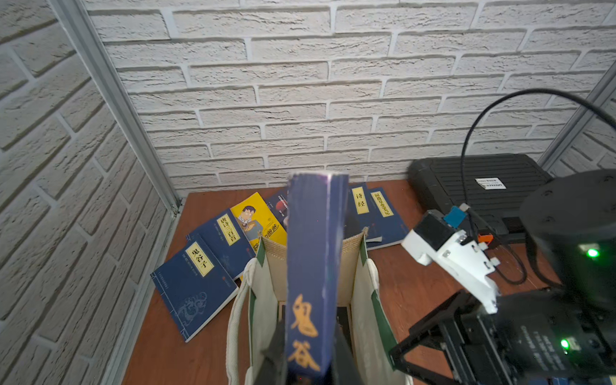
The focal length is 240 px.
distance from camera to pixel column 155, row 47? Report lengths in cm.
approximately 48.2cm

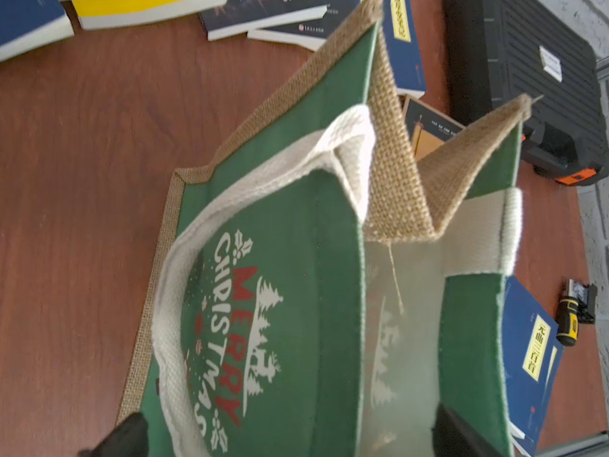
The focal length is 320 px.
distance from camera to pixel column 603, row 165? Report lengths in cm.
approximately 60.4cm

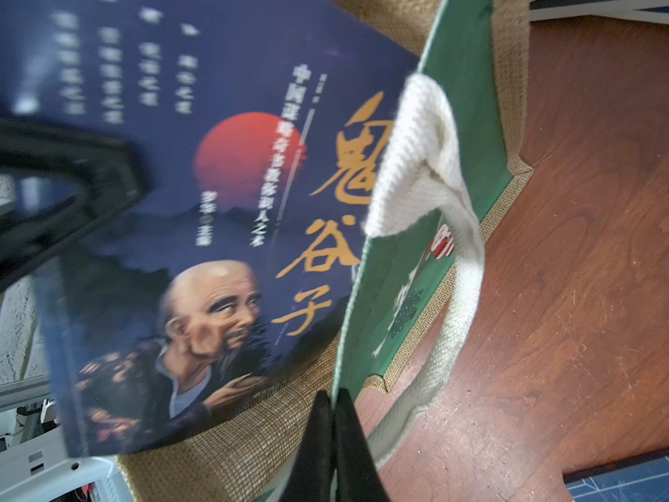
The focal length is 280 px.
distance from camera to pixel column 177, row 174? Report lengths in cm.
approximately 9.9cm

